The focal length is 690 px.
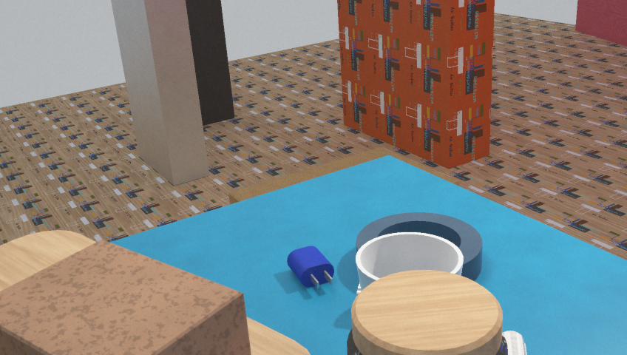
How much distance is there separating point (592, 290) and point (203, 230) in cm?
38.2

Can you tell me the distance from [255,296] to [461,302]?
1.038 ft

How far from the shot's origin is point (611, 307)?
55.1 cm

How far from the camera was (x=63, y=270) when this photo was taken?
0.270 meters

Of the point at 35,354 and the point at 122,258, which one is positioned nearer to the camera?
the point at 35,354

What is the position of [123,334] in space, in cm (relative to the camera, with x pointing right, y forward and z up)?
(-6.3, 22.8, -5.2)

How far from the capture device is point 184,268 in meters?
0.654

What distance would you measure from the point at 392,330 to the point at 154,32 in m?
2.701

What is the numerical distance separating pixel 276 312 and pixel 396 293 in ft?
0.886

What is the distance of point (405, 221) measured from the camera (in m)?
0.660

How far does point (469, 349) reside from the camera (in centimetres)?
28.3

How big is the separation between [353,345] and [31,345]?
0.144 metres

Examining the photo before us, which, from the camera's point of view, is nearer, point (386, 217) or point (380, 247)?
point (380, 247)

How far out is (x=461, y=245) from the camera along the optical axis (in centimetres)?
60.9

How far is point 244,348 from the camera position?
254 millimetres

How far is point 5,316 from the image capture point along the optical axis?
0.243 m

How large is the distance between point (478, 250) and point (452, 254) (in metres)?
0.146

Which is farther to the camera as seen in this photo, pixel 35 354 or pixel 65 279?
pixel 65 279

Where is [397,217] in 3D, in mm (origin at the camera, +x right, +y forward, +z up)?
(82, 669, -38)

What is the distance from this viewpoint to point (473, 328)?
29.4 centimetres

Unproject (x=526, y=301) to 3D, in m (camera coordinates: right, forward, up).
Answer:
(0.175, 0.566, -0.102)

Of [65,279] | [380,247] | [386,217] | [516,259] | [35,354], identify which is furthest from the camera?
[386,217]

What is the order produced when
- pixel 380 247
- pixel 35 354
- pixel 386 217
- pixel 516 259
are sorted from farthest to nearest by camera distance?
pixel 386 217 > pixel 516 259 > pixel 380 247 > pixel 35 354
